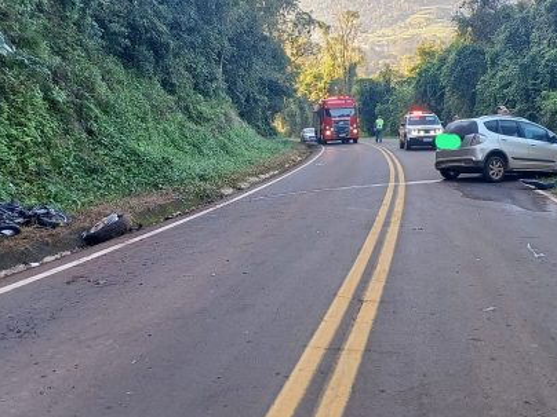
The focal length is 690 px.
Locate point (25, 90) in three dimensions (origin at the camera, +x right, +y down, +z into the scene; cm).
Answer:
(-480, -228, 1348)

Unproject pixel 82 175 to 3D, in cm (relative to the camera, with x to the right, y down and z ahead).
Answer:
(-365, -64, 1322)

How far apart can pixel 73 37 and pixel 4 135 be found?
6929 mm

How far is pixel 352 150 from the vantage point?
114 feet

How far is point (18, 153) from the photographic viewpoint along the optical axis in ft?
39.2

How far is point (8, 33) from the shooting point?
1411 cm

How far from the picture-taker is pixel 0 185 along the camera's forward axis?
10.7 metres

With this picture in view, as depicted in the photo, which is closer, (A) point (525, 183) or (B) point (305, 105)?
(A) point (525, 183)

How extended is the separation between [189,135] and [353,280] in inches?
650

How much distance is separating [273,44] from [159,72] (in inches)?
818

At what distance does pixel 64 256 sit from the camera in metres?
9.08

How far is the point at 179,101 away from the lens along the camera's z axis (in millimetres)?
26070

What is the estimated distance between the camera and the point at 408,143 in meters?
33.3

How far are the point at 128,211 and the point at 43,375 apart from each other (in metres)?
7.22

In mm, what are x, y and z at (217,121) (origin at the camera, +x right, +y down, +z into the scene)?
(-2468, -3572, 28354)

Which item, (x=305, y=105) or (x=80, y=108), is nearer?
(x=80, y=108)

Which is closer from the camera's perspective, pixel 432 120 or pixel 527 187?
pixel 527 187

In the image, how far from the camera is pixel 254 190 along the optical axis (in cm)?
1683

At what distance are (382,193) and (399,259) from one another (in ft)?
22.8

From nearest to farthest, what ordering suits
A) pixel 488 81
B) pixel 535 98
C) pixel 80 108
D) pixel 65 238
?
pixel 65 238, pixel 80 108, pixel 535 98, pixel 488 81

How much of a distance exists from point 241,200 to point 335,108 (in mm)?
30653

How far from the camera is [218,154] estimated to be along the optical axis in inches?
942

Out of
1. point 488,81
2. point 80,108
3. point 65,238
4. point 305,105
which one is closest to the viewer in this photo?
point 65,238
